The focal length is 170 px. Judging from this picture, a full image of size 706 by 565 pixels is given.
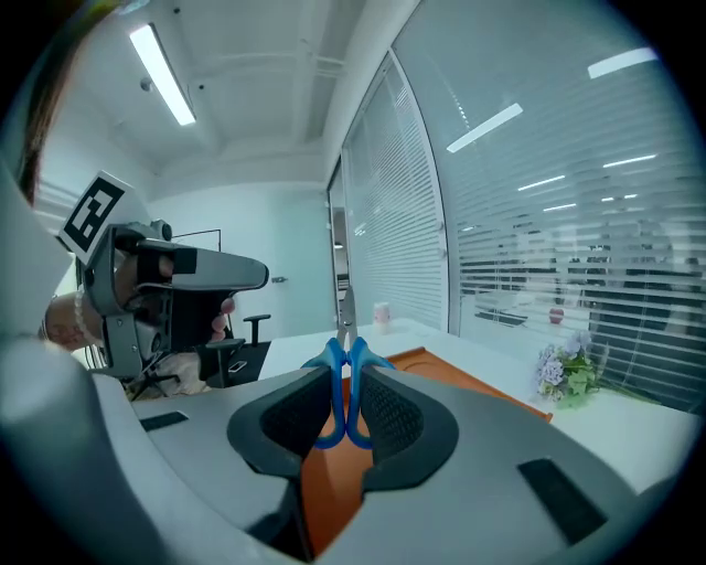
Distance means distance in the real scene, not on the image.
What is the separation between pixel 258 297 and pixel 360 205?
5.867 ft

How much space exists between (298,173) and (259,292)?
1.829 meters

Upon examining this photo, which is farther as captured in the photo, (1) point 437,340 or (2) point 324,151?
(2) point 324,151

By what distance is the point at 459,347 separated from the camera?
0.423 m

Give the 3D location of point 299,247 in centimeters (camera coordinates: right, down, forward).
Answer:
(-73.0, -47.8, 223.0)

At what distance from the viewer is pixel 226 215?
1.936 meters

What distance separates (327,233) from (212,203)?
1775 millimetres

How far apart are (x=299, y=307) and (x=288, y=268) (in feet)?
1.827

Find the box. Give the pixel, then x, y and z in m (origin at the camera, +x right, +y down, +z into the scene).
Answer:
(451, 373), at (0.158, 0.145, 0.223)

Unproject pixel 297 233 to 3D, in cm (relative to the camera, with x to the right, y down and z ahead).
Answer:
(-76.3, -68.0, 221.2)

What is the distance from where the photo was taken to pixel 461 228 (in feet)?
1.516

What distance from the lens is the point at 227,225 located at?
1.950 m

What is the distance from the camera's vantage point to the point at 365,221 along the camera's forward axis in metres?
1.169

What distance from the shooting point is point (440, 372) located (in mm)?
231

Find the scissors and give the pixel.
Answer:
(343,321)

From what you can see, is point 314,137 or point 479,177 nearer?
point 479,177

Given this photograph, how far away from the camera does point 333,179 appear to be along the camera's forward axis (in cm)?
203.9

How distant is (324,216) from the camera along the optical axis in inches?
90.83

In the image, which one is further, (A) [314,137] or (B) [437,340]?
(A) [314,137]
